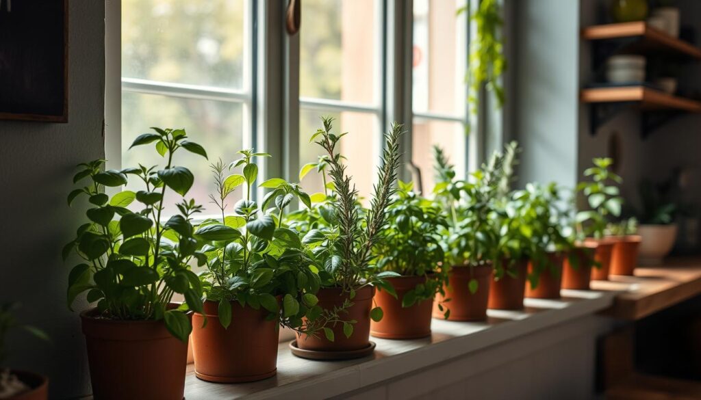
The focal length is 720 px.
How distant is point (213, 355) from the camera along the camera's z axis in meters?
1.31

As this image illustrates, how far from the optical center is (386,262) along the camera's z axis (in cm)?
162

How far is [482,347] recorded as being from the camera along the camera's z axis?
5.86 feet

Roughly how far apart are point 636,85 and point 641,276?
0.70 m

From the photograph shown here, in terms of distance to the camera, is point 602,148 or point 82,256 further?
point 602,148

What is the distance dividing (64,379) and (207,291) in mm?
274

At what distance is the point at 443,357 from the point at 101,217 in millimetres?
857

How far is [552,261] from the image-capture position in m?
2.18

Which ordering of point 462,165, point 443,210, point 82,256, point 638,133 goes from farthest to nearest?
1. point 638,133
2. point 462,165
3. point 443,210
4. point 82,256

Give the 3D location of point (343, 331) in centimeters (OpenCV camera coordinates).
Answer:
(-1, 26, 144)

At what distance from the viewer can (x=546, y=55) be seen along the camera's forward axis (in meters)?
2.67

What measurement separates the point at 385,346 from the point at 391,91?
83 centimetres

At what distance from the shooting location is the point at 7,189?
44.7 inches

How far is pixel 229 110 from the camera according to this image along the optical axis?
171 centimetres

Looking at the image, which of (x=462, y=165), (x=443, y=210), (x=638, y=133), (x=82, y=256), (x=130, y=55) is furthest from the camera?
(x=638, y=133)

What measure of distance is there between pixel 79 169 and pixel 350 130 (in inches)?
37.1

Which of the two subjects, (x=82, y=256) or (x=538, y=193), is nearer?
(x=82, y=256)

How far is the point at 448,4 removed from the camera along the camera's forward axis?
246cm

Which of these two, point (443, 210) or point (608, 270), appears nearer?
point (443, 210)

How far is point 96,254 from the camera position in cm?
113

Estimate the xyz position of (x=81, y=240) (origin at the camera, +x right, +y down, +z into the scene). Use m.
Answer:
(-0.43, 0.06, 1.15)

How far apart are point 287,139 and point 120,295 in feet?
2.45

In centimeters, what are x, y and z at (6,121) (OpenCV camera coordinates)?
(-54, -12, 113)
